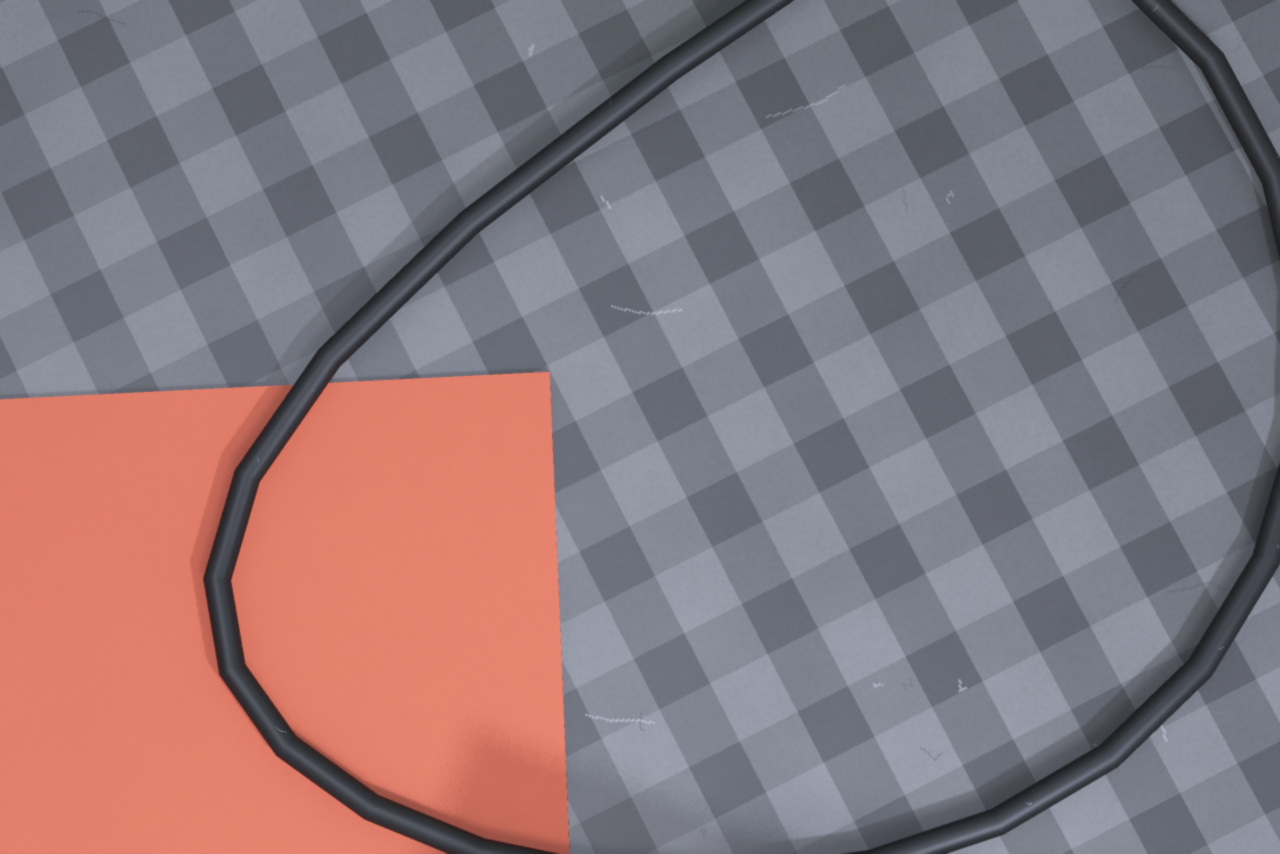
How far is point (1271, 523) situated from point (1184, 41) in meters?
0.086

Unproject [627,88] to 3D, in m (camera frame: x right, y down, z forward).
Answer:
(-0.002, -0.059, 0.541)

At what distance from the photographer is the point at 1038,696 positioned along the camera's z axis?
526 mm

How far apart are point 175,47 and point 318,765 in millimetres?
131

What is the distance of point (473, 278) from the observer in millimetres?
541

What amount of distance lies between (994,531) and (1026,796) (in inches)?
1.81

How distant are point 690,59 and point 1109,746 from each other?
5.46 inches

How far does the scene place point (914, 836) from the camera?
0.518 m

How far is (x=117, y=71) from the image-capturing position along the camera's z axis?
1.803 ft

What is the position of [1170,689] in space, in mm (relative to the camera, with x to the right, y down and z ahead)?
(89, 44, 520)

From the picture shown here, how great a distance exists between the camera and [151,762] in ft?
1.728

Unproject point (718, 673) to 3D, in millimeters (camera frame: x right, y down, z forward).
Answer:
(13, 42, 528)

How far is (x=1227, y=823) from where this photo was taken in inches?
20.52

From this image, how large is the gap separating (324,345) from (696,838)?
0.347 feet

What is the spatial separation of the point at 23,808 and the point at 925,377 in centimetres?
17.1

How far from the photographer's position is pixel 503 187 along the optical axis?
538 mm

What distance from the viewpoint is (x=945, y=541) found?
53.1cm

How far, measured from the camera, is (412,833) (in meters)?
0.519
